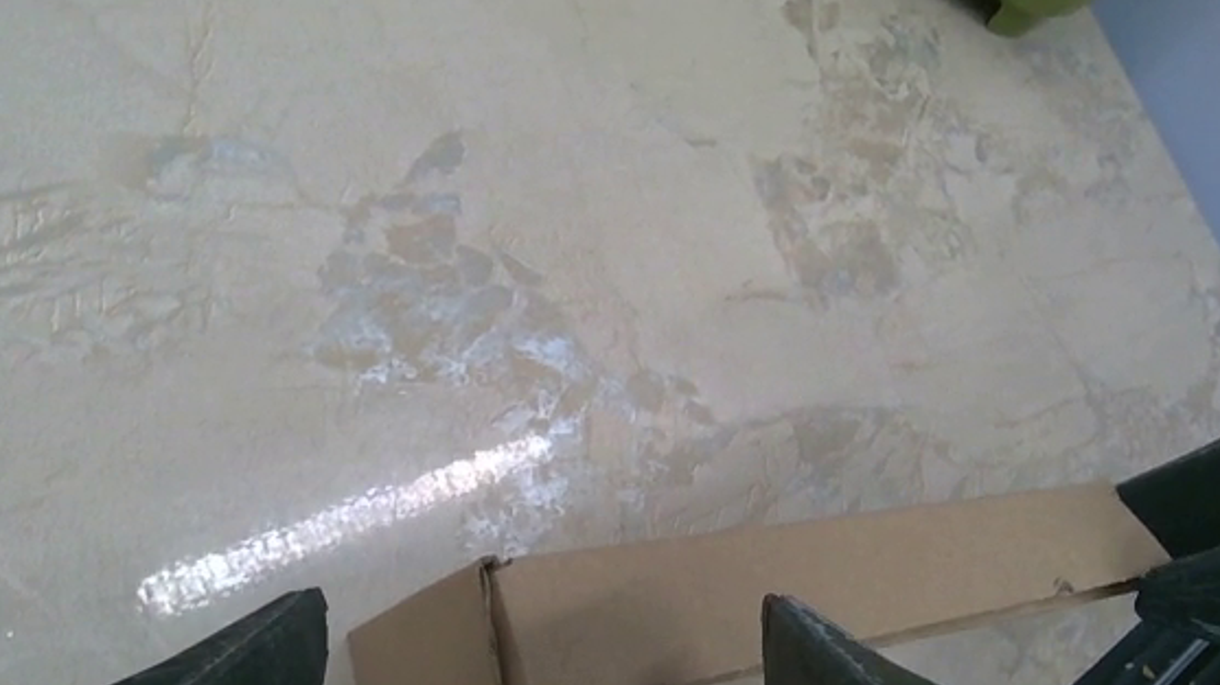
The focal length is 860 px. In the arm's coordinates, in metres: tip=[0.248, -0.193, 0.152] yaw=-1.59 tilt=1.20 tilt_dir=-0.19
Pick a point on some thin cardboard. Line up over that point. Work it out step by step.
Thin cardboard: at (537, 637)
Going straight down, the gripper lands at: (515, 621)
Offset right in the image: about 0.004 m
Offset up in the image: about -0.003 m
Image right, in the arm's axes = (cos(yaw), sin(yaw)) = (cos(-1.59), sin(-1.59)) = (-0.019, -1.000)
Image up, in the arm's axes = (-sin(yaw), cos(yaw)) = (1.000, -0.019)
Move = offset right * image right + offset up * image up = 0.004 * (-0.019, -1.000) + (-0.003) * (1.000, -0.019) = (-0.003, -0.004) m
New position = tip + move = (0.248, -0.193) + (-0.003, -0.004) = (0.245, -0.197) m
Length of the move = sqrt((-0.003)^2 + (-0.004)^2) = 0.005 m
Already lined up (within 0.02 m)? 0.005 < 0.02, so yes
